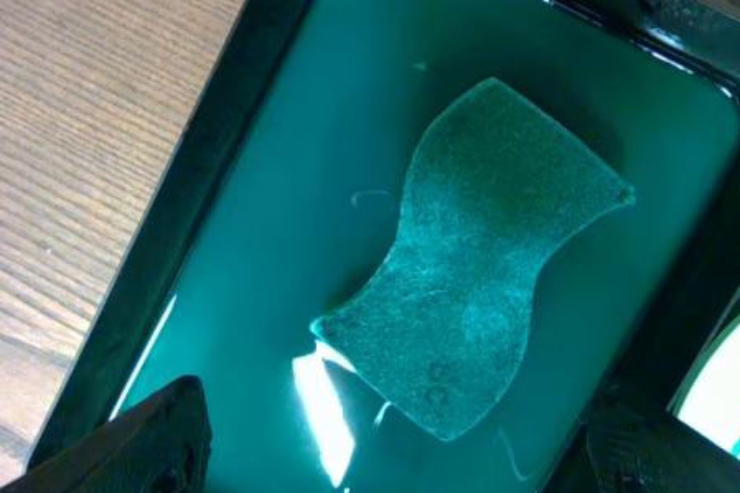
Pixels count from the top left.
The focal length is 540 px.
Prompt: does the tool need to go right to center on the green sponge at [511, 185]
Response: Yes

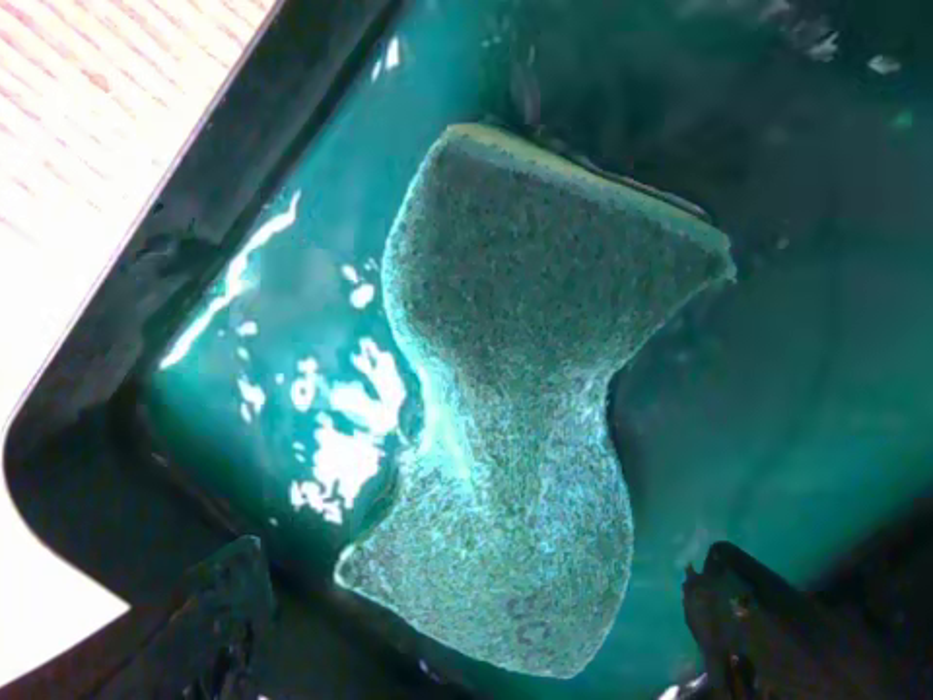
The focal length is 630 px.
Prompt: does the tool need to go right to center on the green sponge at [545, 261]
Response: Yes

